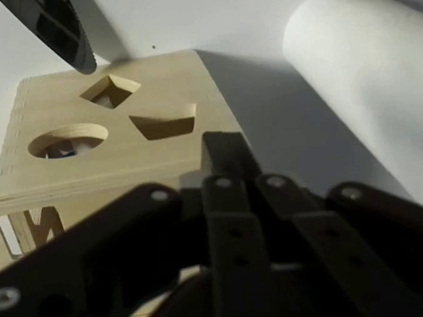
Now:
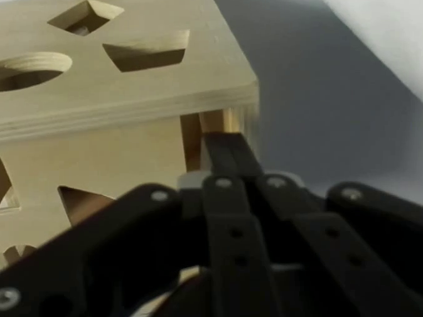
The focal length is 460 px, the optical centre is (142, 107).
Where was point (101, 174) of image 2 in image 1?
hidden
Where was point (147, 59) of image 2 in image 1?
[165, 127]
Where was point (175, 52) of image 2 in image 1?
[185, 120]
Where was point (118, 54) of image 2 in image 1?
[141, 122]
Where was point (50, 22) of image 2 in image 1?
[82, 96]
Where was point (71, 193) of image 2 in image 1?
hidden
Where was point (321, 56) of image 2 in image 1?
[297, 110]
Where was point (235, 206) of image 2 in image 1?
on the gripper
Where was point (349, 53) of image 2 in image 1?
[319, 107]
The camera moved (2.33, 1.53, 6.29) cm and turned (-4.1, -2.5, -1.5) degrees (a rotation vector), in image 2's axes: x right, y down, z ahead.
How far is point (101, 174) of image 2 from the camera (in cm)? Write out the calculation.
In image 1: hidden, so can't triangulate
Depth by eye ≈ 20.3 cm
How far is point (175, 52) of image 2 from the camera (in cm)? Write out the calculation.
In image 1: (185, 120)
Lens distortion: small
Without the rotation = (185, 120) rotated by (4.1, 2.5, 1.5) degrees = (205, 88)
Shift in y = 88 − 52 = 36 px
Pixels from centre = 88 − 107 = -19 px
Depth = (focal length × move down − pixels from centre × move ahead) ÷ shift = (460 × 1.53 − (-19) × 6.29) ÷ 36 = (703.8 − (-119.51)) ÷ 36 = 823.31 ÷ 36 = 22.9 cm
